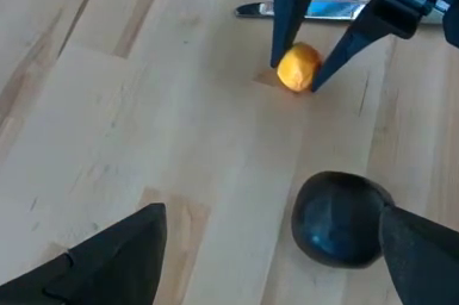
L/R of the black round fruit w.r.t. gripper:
Right.
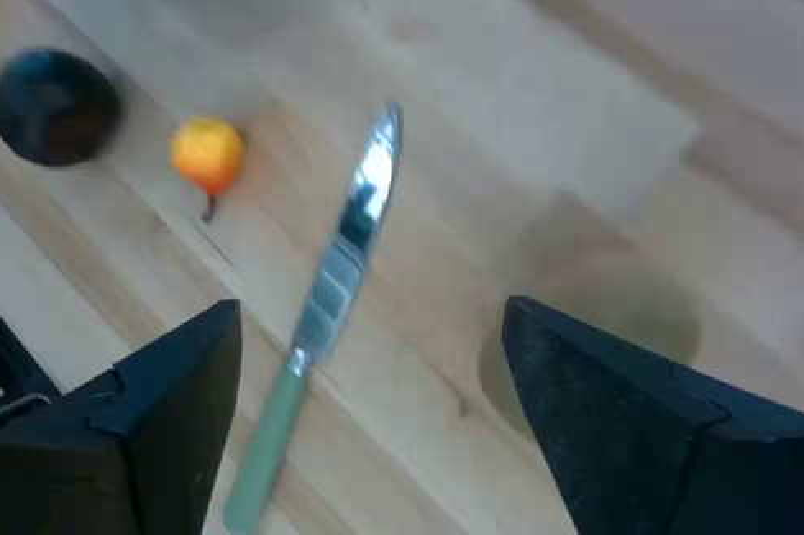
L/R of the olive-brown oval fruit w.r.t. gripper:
Right.
